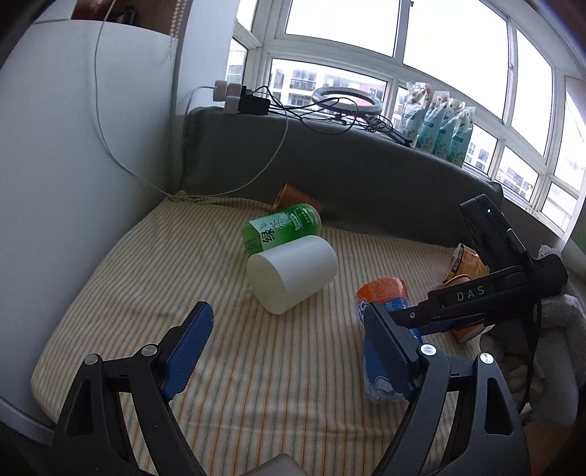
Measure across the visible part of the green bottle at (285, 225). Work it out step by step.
Real size ≈ 12.4 cm
Endpoints: (242, 239), (319, 216)
Size in the image = sqrt((319 - 242)^2 + (239 - 216)^2) = 80 px
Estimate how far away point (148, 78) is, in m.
0.28
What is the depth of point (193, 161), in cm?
45.6
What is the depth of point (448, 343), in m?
0.23
